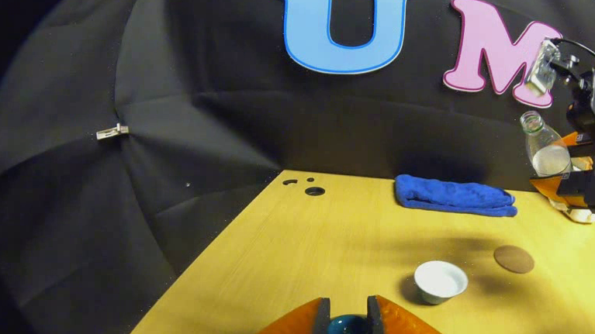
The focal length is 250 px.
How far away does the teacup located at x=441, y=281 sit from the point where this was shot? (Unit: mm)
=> 303 mm
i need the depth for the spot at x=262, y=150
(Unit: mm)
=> 810 mm
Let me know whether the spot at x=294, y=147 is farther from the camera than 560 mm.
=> Yes
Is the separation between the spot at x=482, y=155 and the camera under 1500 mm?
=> Yes
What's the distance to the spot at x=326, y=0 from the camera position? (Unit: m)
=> 0.479 m
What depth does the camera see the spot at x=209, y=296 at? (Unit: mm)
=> 341 mm
